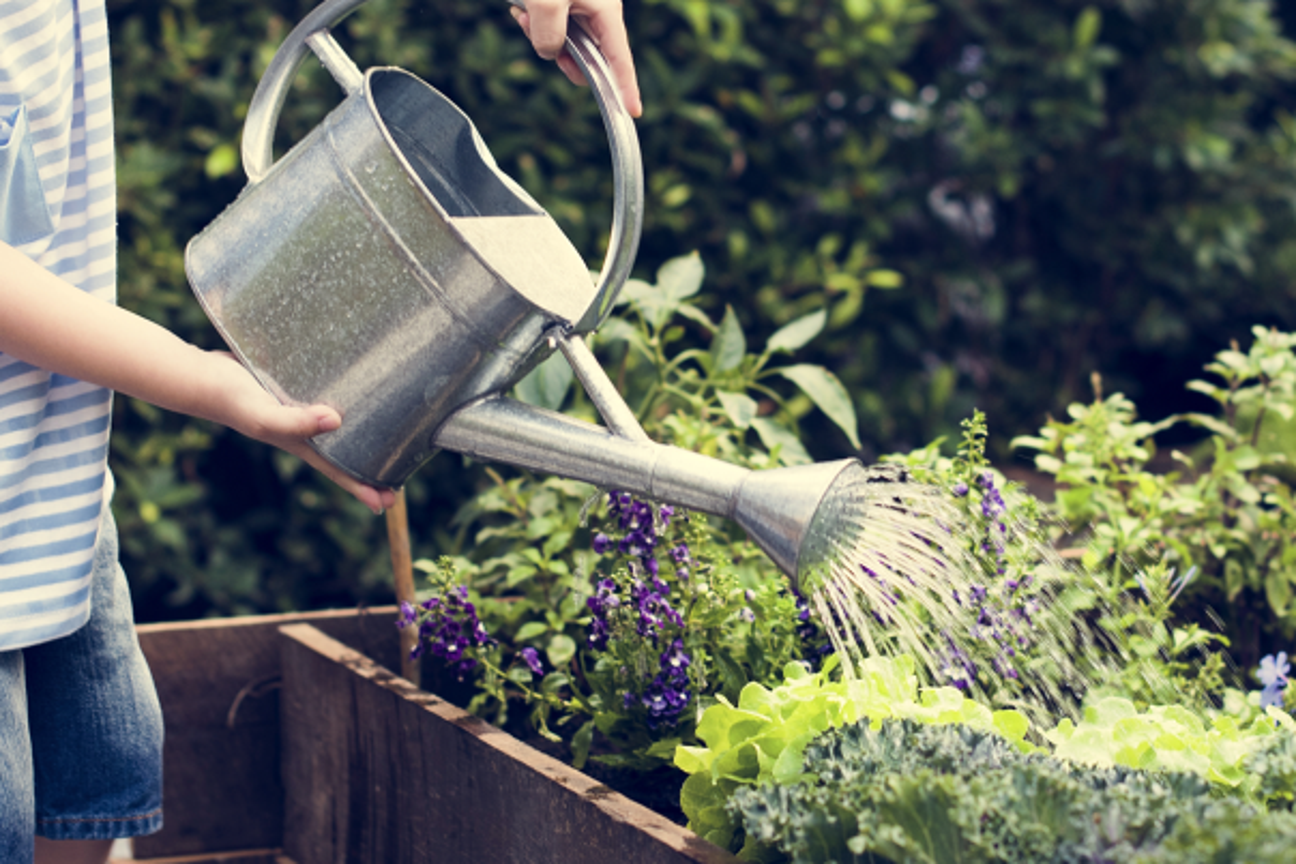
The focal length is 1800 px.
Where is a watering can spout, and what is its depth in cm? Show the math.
Location: (661, 474)
Edge pixels: (451, 419), (825, 517)
Size in pixels = √((825 - 451)² + (517 - 419)²) = 387 px
Real size ≈ 24.1 cm
Depth = focal length · real size / size in pixels = 1800 · 24.1 / 387 = 112.1 cm
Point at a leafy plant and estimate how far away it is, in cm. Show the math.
Location: (1168, 740)
Edge pixels: (1046, 734), (1288, 736)
Size in pixels = √((1288 - 1046)² + (736 - 734)²) = 242 px
Real size ≈ 15.2 cm
Depth = focal length · real size / size in pixels = 1800 · 15.2 / 242 = 113.1 cm
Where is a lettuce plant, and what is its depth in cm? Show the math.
Location: (801, 721)
Edge pixels: (681, 768), (1024, 717)
Size in pixels = √((1024 - 681)² + (768 - 717)²) = 347 px
Real size ≈ 22.0 cm
Depth = focal length · real size / size in pixels = 1800 · 22.0 / 347 = 114.1 cm
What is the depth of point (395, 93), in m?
1.244
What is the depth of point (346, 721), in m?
1.439
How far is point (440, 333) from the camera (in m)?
1.157
